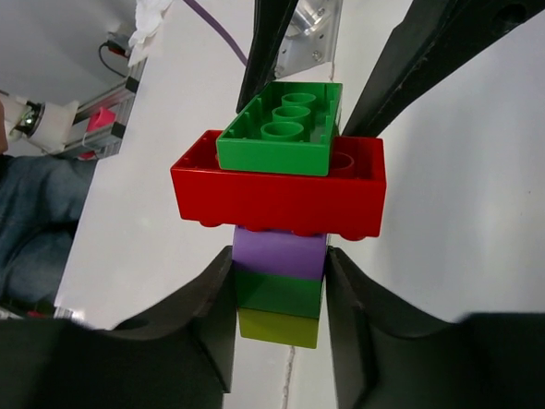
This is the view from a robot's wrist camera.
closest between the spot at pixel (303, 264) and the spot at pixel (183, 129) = the spot at pixel (303, 264)
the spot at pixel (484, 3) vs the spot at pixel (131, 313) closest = the spot at pixel (484, 3)
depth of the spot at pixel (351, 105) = 0.389 meters
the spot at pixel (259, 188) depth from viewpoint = 0.106 meters
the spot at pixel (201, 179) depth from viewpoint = 0.108 meters
